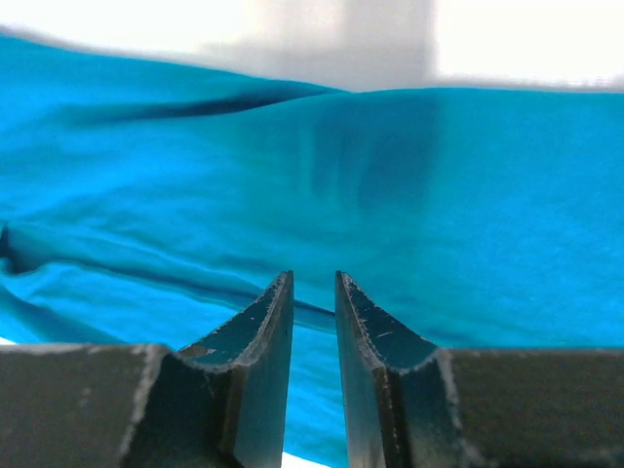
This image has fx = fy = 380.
**nearer the camera? point (481, 316) or point (391, 433)
A) point (391, 433)
B) point (481, 316)**
A)

**Based on this photo, what's the distance between point (292, 78) and point (112, 118)?
A) 0.094 m
B) 0.133 m**
A)

**Point (515, 72): more than 0.063 m from the lens or not?
A) No
B) Yes**
B)

**what's the real distance point (391, 433) to point (322, 436)
A) 0.114 m
B) 0.335 m
C) 0.196 m
D) 0.572 m**
C)

**Out of point (292, 78) and point (322, 436), which is closer in?
A) point (292, 78)
B) point (322, 436)**
A)

**Distance of point (303, 28) from the lens?
A) 0.609 m
B) 0.297 m
C) 0.145 m**
C)

**i need the depth for point (112, 118)
A) 0.183 m
B) 0.647 m
C) 1.215 m
D) 0.344 m**
A)

**How far does point (303, 28) sit from point (481, 316)?
A) 0.024 m
B) 0.043 m
C) 0.139 m
D) 0.077 m**
C)

